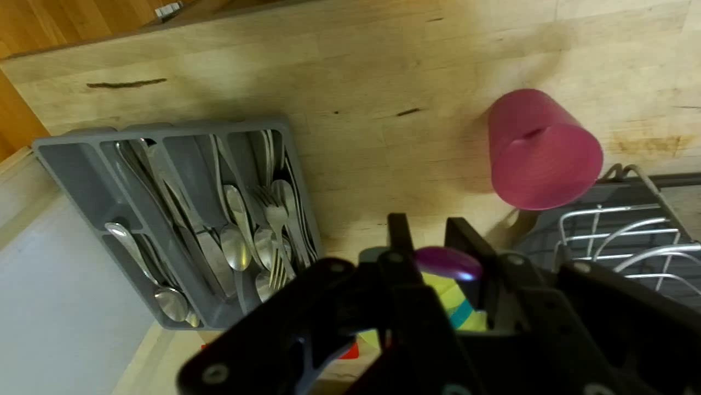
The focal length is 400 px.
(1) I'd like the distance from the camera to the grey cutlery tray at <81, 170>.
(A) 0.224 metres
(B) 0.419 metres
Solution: (B)
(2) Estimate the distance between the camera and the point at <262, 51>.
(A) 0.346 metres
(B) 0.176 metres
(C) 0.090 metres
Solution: (A)
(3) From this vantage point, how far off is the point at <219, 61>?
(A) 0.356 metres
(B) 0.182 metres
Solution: (A)
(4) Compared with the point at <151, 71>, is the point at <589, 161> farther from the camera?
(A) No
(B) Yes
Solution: (A)
